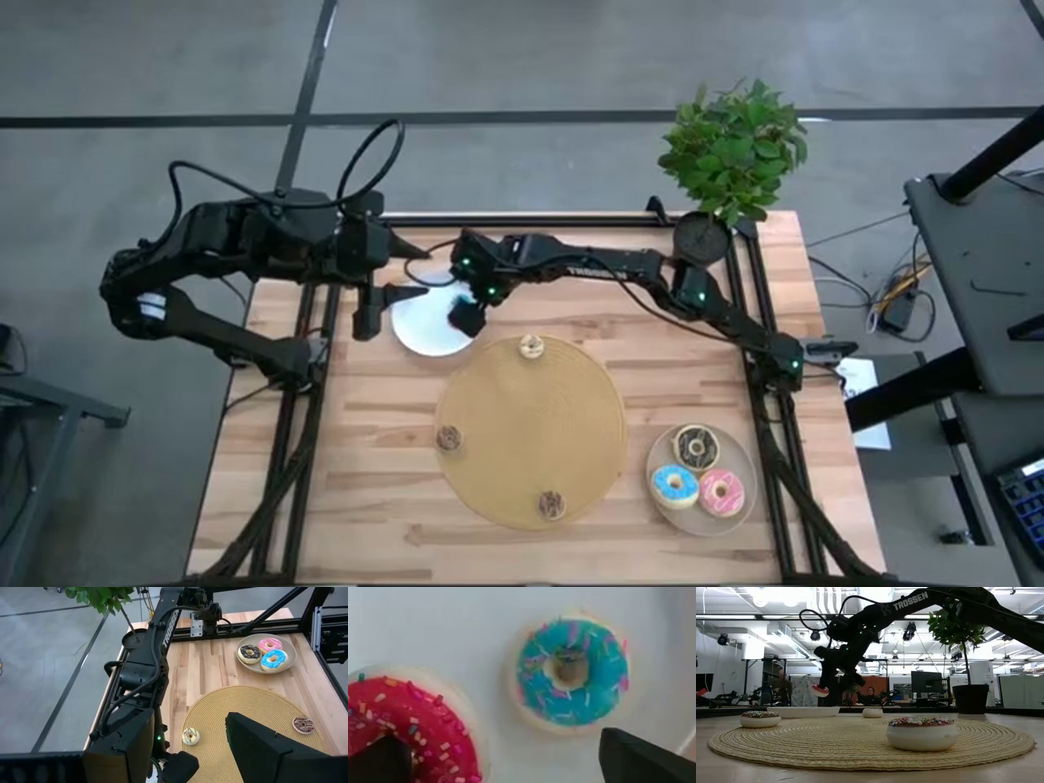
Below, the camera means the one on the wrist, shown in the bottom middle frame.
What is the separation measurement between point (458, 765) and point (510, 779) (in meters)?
0.071

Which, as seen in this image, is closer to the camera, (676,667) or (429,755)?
(429,755)

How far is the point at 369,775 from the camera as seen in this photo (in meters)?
0.073

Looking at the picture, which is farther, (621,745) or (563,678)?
(563,678)

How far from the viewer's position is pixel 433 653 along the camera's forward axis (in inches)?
7.04

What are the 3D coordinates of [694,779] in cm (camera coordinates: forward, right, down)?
(7.8, 3.3, 1.8)

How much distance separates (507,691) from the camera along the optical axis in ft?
0.558

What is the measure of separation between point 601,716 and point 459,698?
74mm

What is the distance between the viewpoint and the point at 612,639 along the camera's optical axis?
0.494 ft

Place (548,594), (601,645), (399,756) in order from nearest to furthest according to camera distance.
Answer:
(399,756)
(601,645)
(548,594)

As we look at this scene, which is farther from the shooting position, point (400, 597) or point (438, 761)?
point (400, 597)

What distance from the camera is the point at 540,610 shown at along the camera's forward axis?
173 mm

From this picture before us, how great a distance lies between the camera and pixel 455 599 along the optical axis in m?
0.181

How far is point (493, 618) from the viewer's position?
17.6cm

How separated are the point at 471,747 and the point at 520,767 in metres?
0.073

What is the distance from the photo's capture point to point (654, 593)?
0.165 metres

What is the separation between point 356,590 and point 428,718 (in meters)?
0.129

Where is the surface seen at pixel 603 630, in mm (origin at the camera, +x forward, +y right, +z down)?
(151, 31, -21)

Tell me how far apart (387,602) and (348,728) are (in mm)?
107

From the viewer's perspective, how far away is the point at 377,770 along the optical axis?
0.076m

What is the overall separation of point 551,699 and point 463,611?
0.064 metres

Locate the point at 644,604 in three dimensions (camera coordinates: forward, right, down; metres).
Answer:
(0.166, 0.051, -0.034)

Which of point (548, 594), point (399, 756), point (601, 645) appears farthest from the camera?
point (548, 594)
